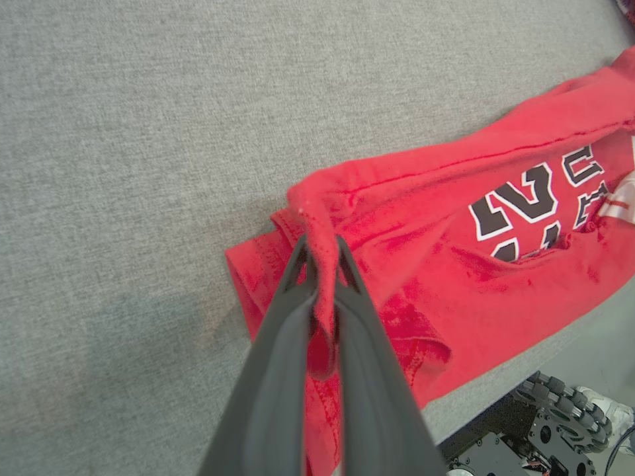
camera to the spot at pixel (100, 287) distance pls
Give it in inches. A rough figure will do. 5
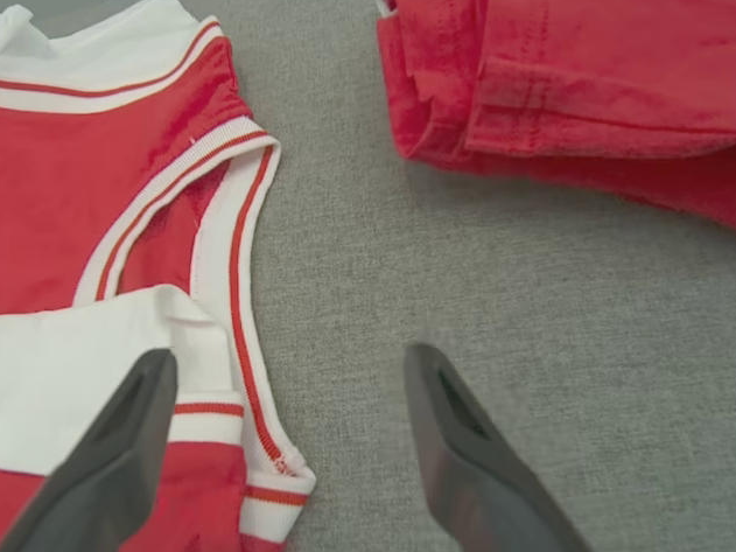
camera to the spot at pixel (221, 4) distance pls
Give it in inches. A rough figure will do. 13
